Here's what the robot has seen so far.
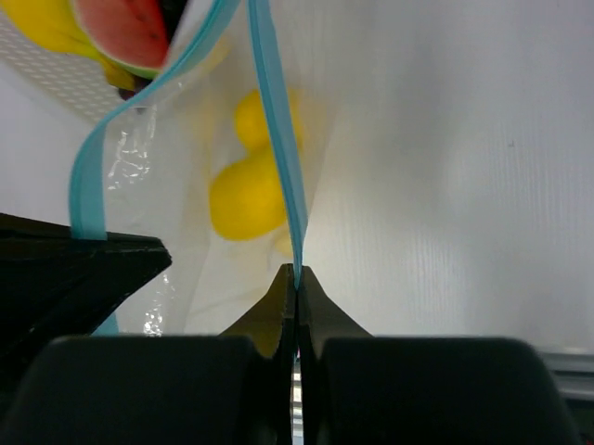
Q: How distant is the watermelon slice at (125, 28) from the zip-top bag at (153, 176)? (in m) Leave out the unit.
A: 0.160
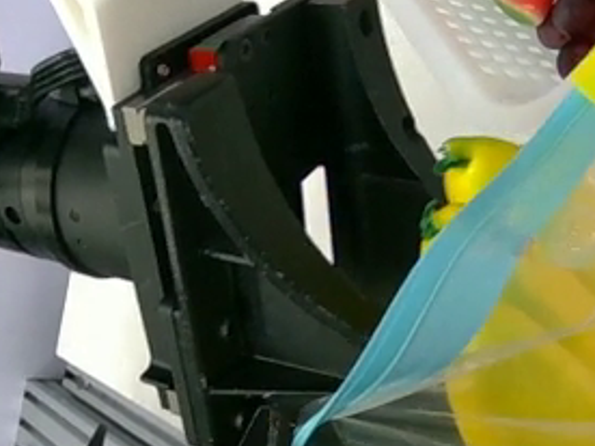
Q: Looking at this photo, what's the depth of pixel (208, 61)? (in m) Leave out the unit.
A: 0.208
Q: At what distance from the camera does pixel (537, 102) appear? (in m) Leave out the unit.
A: 0.325
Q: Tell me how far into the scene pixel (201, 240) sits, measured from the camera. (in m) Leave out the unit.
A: 0.200
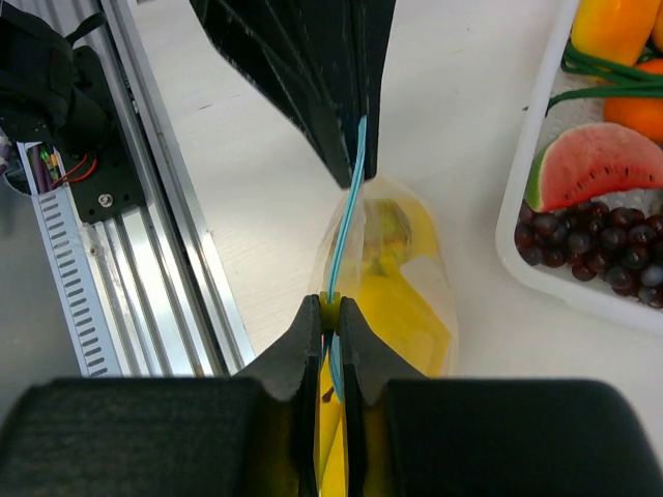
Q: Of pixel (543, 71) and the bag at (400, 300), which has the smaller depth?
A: bag at (400, 300)
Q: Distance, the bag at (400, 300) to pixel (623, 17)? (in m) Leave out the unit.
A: 0.339
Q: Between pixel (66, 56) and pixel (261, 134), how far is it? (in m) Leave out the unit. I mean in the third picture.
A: 0.181
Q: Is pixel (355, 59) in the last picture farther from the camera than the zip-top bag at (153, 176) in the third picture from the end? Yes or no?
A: No.
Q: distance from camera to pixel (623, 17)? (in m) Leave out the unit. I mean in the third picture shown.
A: 0.354
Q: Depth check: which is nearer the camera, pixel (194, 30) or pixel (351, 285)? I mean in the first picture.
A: pixel (194, 30)
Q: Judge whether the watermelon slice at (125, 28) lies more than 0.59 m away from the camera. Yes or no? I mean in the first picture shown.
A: No.
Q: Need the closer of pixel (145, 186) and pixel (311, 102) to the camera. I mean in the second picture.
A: pixel (145, 186)
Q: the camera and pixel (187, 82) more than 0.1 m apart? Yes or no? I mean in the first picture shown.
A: Yes.
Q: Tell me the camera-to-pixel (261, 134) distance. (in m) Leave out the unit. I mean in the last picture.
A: 0.435
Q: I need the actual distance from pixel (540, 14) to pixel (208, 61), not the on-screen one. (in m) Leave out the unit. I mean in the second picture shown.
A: 0.211
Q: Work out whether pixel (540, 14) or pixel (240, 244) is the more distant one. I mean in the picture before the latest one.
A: pixel (540, 14)
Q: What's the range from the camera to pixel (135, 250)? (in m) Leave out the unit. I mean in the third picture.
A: 0.424
